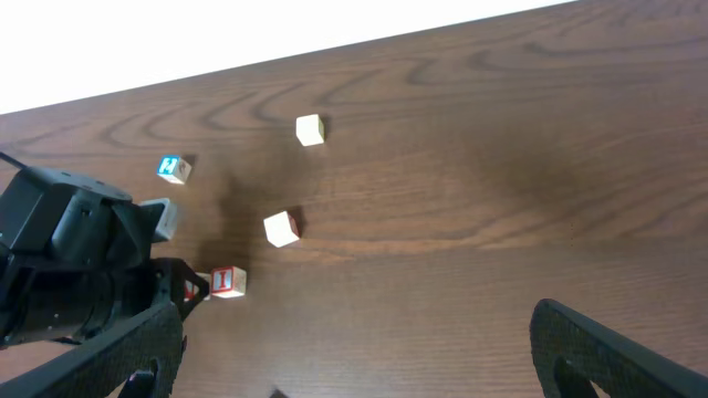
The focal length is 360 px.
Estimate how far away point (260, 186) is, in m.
0.500
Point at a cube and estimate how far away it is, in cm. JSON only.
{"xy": [173, 169], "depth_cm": 50.9}
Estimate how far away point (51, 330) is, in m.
0.256
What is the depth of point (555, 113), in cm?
44.4
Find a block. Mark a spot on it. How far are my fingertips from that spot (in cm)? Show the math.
Where the fingertips would meet: at (349, 329), depth ≈ 9.5 cm
Block: at (281, 228), depth ≈ 43.2 cm
Forward = object depth − fingertip depth = 43.2 − 9.5 = 33.7 cm
Right of the fingertips ≈ -8.3 cm
Down from the fingertips ≈ 0.2 cm
Total distance = √(forward² + right² + down²) = √(33.7² + (-8.3)² + 0.2²) = 34.7 cm
